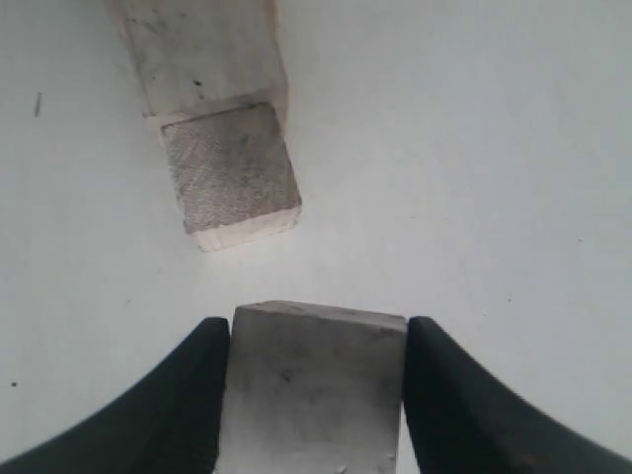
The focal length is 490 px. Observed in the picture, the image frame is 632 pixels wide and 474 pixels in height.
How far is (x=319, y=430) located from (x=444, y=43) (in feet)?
0.794

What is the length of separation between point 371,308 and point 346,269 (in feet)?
0.077

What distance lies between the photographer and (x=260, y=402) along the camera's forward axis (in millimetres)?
106

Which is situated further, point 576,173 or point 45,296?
point 576,173

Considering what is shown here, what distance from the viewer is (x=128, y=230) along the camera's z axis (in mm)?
247

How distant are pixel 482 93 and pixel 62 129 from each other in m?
0.229

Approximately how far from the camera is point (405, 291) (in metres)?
0.249

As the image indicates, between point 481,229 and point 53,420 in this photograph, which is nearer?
point 53,420

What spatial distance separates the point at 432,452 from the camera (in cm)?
9.7

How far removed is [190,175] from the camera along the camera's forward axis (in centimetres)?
20.2

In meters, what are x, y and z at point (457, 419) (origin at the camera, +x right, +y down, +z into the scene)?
(0.024, 0.034, 0.083)

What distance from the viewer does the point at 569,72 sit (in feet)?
0.932

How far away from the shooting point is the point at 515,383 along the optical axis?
0.797ft

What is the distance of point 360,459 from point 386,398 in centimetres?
1.4

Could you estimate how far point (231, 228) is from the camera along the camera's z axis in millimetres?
206

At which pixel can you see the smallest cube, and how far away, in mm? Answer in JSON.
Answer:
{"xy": [314, 385], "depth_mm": 105}

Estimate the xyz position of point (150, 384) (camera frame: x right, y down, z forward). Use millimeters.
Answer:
(-28, 29, 85)

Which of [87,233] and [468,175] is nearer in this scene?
[87,233]
